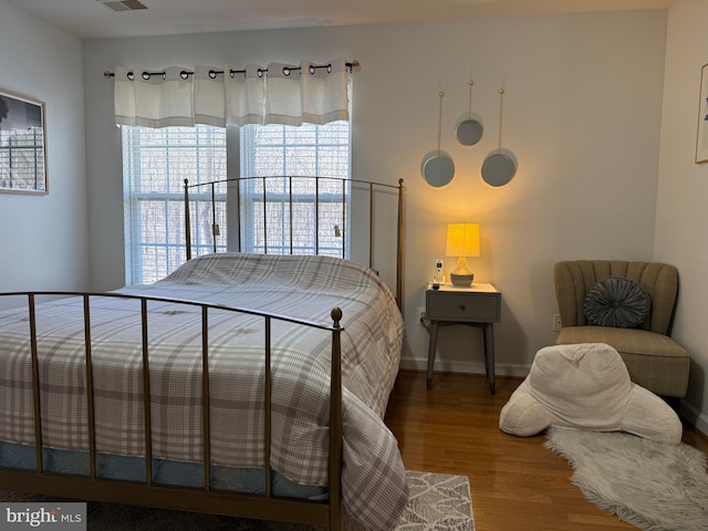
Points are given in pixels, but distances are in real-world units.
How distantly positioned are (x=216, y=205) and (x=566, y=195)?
2.30 metres

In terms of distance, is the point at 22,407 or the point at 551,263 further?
the point at 551,263

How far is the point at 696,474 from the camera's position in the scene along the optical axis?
2033 mm

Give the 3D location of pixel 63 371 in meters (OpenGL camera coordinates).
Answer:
(-0.82, -0.30, -1.46)

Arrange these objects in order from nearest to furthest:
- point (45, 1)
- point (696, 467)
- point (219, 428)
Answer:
point (219, 428), point (696, 467), point (45, 1)

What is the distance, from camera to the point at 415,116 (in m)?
3.34

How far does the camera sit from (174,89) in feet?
11.3

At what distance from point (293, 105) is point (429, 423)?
6.94 ft

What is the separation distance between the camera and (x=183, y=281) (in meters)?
3.00

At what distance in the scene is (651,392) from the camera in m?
2.48

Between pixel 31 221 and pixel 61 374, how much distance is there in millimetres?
2212

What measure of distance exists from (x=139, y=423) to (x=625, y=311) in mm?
2553

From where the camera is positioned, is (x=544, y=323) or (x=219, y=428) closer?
(x=219, y=428)

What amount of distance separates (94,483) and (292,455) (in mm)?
584

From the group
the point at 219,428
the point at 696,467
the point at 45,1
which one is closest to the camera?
the point at 219,428

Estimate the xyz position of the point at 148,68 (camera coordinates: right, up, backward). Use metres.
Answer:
(-1.42, 1.37, -3.58)

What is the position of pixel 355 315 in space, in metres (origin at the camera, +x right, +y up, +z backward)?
(0.01, -0.21, -2.16)

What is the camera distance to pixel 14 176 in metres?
3.09

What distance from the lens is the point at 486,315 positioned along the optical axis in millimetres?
2967

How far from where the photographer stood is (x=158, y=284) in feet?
9.44

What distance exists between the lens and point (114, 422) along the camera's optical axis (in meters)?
1.42

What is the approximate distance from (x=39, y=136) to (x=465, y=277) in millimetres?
2809

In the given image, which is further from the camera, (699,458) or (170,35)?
(170,35)
